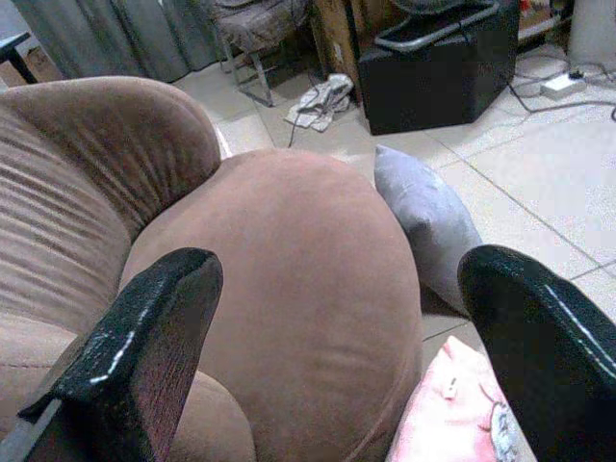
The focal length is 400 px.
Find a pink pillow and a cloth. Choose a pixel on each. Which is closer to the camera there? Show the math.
Pink pillow: pixel (458, 419), depth ≈ 43.7 cm
Cloth: pixel (325, 100), depth ≈ 169.3 cm
Compare the depths: 43.7 < 169.3
Answer: pink pillow
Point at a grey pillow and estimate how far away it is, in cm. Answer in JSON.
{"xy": [435, 220], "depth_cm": 67.1}
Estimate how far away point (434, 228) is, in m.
0.676
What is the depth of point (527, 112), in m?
1.369
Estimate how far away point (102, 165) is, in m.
0.766
